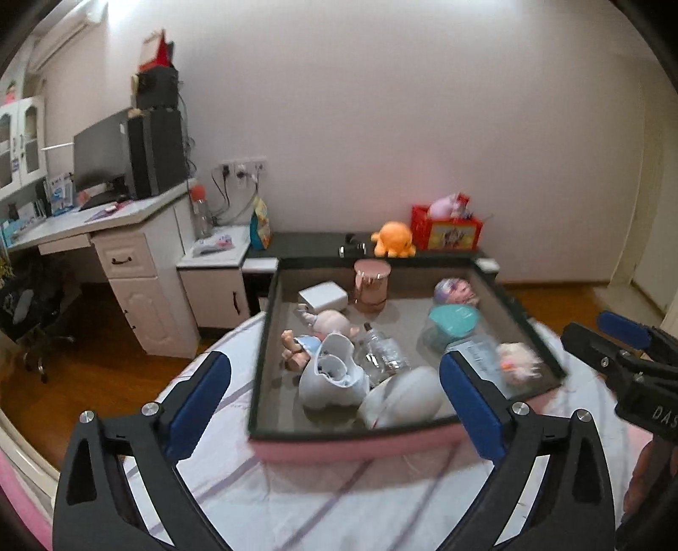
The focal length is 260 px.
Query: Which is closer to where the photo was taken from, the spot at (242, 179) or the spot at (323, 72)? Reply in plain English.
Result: Measured from the camera, the closer of the spot at (242, 179) and the spot at (323, 72) is the spot at (323, 72).
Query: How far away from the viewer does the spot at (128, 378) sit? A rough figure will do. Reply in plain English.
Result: The camera sees the spot at (128, 378) at a depth of 36 in.
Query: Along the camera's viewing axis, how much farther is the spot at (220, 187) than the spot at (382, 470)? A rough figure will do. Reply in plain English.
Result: From the viewpoint, the spot at (220, 187) is farther than the spot at (382, 470) by approximately 39 in.
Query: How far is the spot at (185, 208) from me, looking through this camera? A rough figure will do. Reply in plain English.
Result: From the viewpoint of this photo, the spot at (185, 208) is 40 in away.
